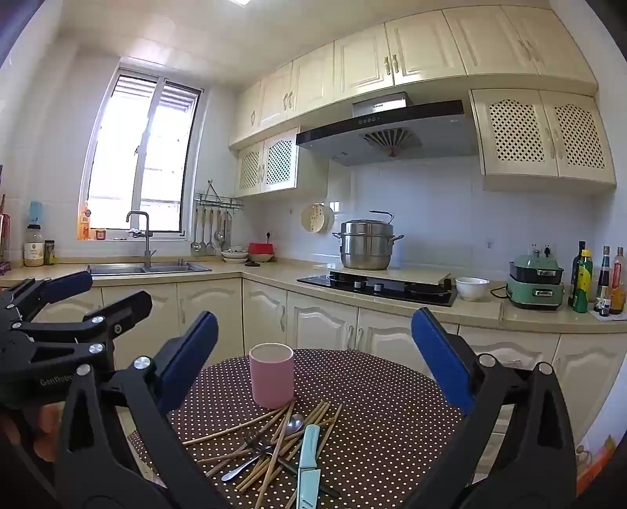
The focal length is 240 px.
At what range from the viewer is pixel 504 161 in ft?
2.437

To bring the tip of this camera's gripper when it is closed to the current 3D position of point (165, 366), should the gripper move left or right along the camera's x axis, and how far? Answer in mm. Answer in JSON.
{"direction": "left", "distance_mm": 59}

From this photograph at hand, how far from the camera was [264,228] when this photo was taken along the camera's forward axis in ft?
7.148

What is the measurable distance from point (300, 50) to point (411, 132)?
1.051m

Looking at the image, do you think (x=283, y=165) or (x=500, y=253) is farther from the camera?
(x=283, y=165)

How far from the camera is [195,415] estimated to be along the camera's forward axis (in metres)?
0.301

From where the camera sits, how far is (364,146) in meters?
1.256

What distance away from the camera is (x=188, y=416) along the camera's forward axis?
0.292 m

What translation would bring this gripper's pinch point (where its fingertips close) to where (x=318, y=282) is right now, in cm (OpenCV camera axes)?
(1.8, 15.9, 107.1)

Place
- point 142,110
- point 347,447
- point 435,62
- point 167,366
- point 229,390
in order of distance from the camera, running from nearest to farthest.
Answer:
1. point 167,366
2. point 347,447
3. point 229,390
4. point 435,62
5. point 142,110

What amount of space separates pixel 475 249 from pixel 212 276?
4.761ft

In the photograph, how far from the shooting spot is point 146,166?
1.441 meters

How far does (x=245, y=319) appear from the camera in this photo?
55.74 inches

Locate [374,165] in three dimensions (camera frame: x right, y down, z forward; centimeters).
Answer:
(38.9, -50.7, 149.2)

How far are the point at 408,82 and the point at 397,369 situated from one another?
3.800 ft

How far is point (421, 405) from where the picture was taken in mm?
358

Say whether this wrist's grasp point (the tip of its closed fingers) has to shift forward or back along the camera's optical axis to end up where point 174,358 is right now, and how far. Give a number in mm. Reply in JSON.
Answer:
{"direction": "back", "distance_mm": 52}

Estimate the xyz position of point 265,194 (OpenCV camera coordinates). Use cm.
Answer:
(-36.7, -36.2, 176.5)

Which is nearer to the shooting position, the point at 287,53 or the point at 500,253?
the point at 500,253

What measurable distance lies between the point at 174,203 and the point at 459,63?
2059mm

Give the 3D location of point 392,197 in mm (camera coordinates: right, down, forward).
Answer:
(476, -275, 1414)

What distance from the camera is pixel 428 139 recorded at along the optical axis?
102.5cm

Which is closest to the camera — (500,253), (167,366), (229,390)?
(167,366)

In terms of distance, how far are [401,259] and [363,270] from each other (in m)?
0.381

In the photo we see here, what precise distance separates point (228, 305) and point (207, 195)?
36.65 inches

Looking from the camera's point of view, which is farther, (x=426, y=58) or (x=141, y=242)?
(x=141, y=242)

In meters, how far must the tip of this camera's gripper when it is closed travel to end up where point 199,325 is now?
0.062
